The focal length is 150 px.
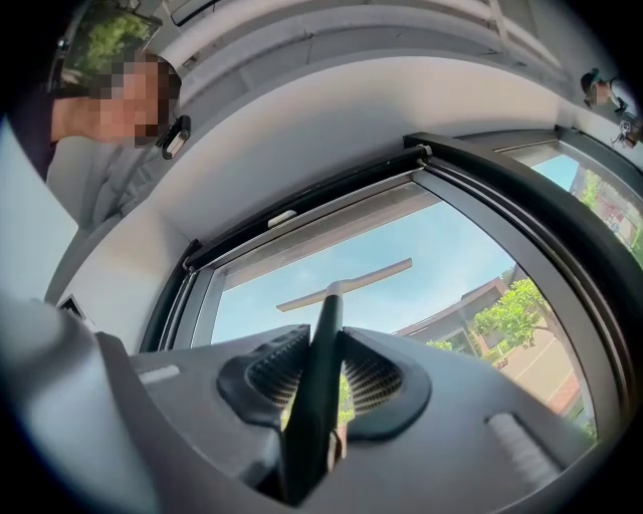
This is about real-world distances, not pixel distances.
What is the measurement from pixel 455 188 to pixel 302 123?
1.254 feet

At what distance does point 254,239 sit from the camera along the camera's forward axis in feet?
1.24

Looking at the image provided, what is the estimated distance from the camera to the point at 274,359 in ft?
0.22

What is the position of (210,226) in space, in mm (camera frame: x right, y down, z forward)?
(-397, -99, 464)

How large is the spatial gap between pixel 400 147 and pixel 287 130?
13.01 inches

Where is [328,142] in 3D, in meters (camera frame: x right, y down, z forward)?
(0.012, -0.302, 0.358)

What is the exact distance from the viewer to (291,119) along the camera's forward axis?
30.7 cm

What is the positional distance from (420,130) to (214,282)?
2.711 feet

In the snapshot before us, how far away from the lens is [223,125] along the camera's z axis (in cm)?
27.9

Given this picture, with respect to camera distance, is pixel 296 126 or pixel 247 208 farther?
pixel 247 208

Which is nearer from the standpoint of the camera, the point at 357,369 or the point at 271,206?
the point at 357,369

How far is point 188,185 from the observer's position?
35.4cm

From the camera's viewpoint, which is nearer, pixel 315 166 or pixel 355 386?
pixel 355 386

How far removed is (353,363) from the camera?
0.09m

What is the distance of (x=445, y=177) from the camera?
252 mm

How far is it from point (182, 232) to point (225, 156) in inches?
13.43

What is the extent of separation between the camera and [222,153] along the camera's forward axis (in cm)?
32.6

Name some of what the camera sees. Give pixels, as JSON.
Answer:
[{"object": "blade", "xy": [348, 284]}]
